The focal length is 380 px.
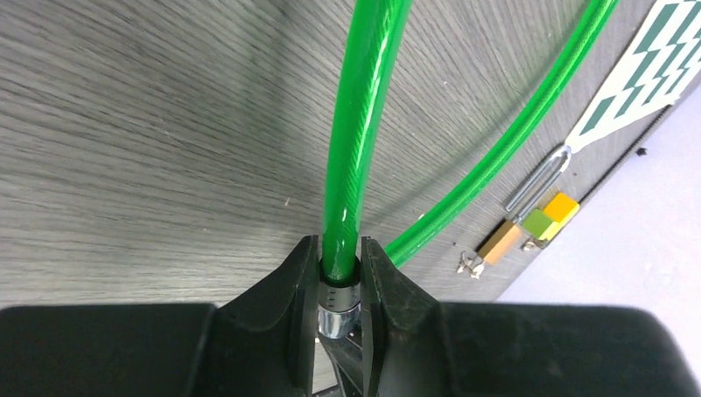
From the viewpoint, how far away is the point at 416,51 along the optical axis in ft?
0.461

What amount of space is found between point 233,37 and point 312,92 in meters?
0.033

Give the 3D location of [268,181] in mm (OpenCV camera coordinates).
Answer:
(-29, -6, 134)

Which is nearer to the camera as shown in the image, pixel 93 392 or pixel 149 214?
pixel 93 392

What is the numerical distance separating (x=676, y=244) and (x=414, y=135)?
25.79 inches

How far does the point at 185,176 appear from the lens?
0.111 metres

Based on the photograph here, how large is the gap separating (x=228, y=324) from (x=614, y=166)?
668 millimetres

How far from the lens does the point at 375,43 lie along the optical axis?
0.272 ft

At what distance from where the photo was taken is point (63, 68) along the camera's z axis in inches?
2.99

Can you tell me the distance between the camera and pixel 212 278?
0.148 metres

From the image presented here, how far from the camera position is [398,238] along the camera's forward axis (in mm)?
199

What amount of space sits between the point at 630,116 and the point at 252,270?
0.462m

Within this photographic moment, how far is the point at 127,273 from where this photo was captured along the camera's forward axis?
119 millimetres

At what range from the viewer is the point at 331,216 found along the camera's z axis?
112mm

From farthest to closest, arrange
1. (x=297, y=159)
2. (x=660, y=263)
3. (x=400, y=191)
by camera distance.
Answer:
(x=660, y=263) → (x=400, y=191) → (x=297, y=159)

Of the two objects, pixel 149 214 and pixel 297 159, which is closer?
pixel 149 214

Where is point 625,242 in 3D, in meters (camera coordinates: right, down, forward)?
(0.462, 0.075, 0.636)

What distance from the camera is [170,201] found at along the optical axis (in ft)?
0.371

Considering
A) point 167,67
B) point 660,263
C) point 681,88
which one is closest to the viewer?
point 167,67

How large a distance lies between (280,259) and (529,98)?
176 millimetres

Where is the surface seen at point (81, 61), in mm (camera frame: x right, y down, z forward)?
(-56, -29, 77)

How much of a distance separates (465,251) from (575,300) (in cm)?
43.7

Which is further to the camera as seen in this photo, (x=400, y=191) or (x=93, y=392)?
(x=400, y=191)
